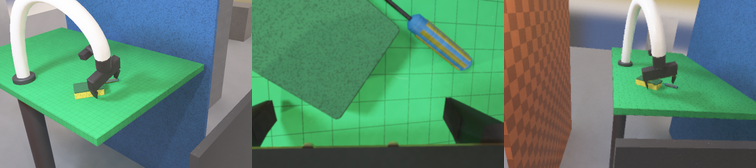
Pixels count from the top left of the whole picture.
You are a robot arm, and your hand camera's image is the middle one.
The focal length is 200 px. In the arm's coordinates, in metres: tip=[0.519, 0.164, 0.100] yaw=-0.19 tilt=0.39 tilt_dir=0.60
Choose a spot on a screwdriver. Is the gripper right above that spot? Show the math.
Screwdriver: pixel (436, 39)
Going straight down, the gripper lands at: (352, 101)
Offset right in the picture: about 0.060 m
Offset up in the picture: about 0.044 m
Picture right, in the arm's axes = (cos(yaw), sin(yaw)) = (cos(-0.19), sin(-0.19)) = (0.982, -0.189)
Picture up, in the arm's axes = (-sin(yaw), cos(yaw)) = (0.189, 0.982)
Move = offset right * picture right + offset up * picture up = 0.060 * (0.982, -0.189) + 0.044 * (0.189, 0.982) = (0.067, 0.032) m
New position = tip + move = (0.519, 0.164) + (0.067, 0.032) = (0.586, 0.196) m
Distance to move = sqrt(0.067^2 + 0.032^2) = 0.074 m
Lined up (within 0.02 m)? 0.074 >= 0.02, so no
